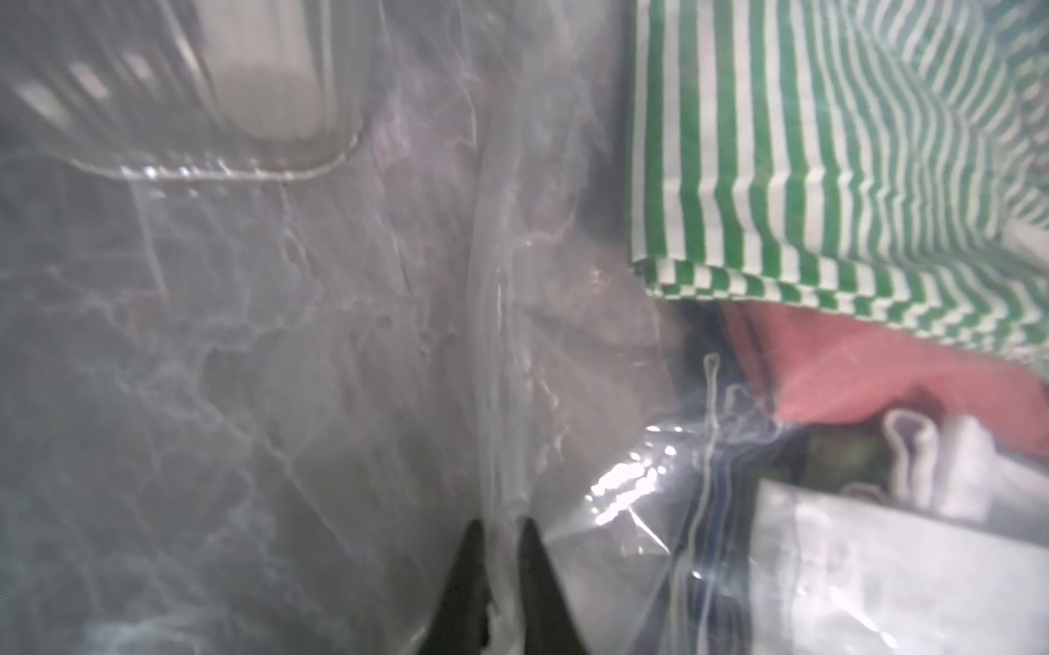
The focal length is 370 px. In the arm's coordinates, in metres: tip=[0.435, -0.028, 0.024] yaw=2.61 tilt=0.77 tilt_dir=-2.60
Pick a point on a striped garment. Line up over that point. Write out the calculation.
Striped garment: at (839, 130)
Spot straight below the gripper: (492, 519)
Gap right in the picture ≈ 0.099 m
Gap up in the picture ≈ 0.112 m
Picture right, in the arm's axes = (cos(yaw), sin(yaw)) = (cos(2.61), sin(2.61)) = (-0.862, 0.507)
Picture up, in the arm's axes = (-sin(yaw), cos(yaw)) = (-0.507, -0.862)
Move = gap right · picture right + gap up · picture up = 0.099 · (-0.862, 0.507) + 0.112 · (-0.507, -0.862) = (-0.142, -0.046) m
Goal = tip + move = (0.435, -0.028) + (-0.142, -0.046) = (0.293, -0.074) m
Distance to move = √((-0.142)² + (-0.046)²) = 0.149 m
Lined up to begin with (within 0.02 m)? 0.149 ≥ 0.02, so no
